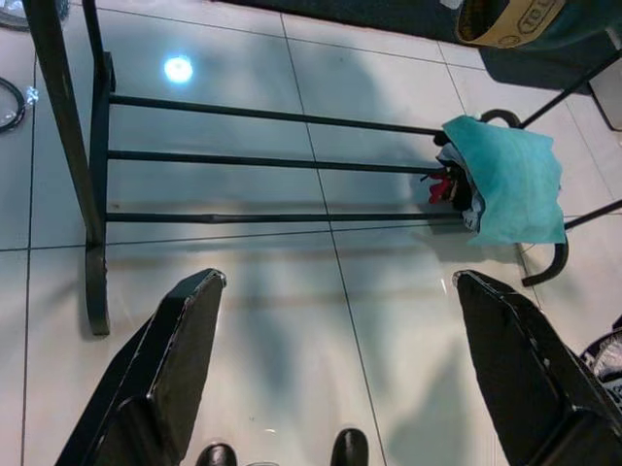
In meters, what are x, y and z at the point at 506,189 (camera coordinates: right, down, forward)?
(0.396, -0.085, 0.801)

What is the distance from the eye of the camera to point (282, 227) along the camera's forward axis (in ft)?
2.559

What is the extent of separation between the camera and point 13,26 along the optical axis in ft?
2.212

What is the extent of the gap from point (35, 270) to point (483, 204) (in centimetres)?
80.4

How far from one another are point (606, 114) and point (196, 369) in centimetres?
174.5

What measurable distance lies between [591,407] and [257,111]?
2.721 ft

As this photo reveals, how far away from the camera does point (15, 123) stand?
24.77 inches

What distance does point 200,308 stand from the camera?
93mm

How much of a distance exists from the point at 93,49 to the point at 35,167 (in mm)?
212

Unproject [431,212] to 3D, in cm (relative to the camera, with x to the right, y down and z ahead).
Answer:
(27.7, -4.5, 93.0)

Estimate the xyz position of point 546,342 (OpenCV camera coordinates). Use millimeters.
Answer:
(46, 22, 77)

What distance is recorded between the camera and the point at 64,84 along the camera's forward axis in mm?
287

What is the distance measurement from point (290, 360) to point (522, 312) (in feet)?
2.161

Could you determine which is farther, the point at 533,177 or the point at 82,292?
the point at 533,177

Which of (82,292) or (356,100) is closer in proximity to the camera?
(82,292)

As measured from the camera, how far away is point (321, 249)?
2.612ft

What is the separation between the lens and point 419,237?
35.39 inches

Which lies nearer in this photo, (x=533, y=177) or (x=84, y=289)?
(x=84, y=289)

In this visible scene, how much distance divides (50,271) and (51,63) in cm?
43.0

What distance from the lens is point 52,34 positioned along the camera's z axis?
0.251 m

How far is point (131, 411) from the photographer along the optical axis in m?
0.065
